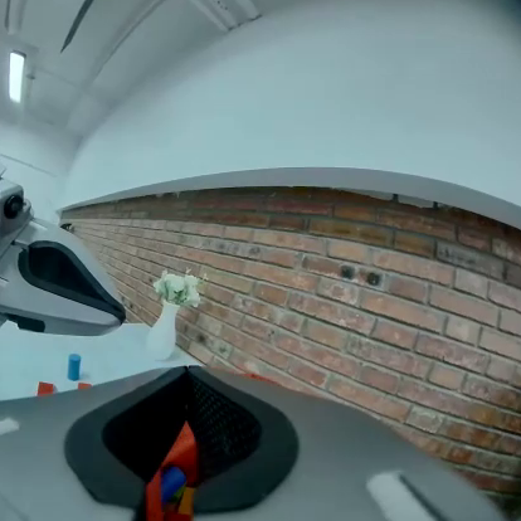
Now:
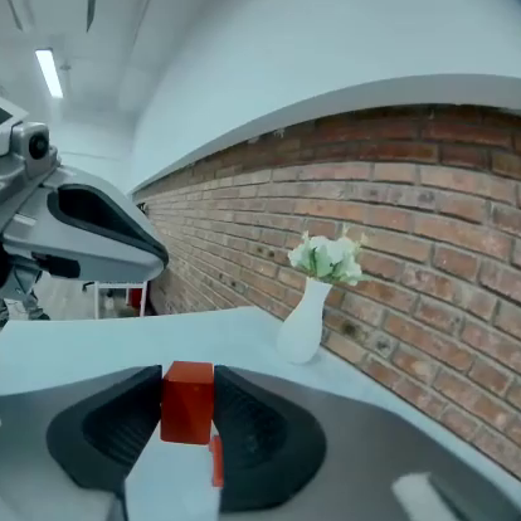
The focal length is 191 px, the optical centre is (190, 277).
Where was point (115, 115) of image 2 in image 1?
[63, 131]
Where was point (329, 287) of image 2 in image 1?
[177, 307]
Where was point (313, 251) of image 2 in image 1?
[166, 282]
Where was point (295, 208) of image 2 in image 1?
[175, 252]
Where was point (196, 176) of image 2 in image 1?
[117, 212]
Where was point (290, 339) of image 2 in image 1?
[154, 342]
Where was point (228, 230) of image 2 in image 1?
[132, 262]
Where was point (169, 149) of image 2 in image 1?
[99, 183]
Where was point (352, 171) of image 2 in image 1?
[212, 230]
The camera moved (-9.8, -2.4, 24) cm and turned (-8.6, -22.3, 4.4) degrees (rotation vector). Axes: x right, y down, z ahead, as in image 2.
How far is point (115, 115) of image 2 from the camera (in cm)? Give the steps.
Same point in image 1: (63, 131)
Lens distortion: too large to triangulate
Depth by eye: about 292.7 cm
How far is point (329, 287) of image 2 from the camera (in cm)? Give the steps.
Same point in image 1: (177, 307)
Lens distortion: too large to triangulate
Depth by eye: about 36.4 cm
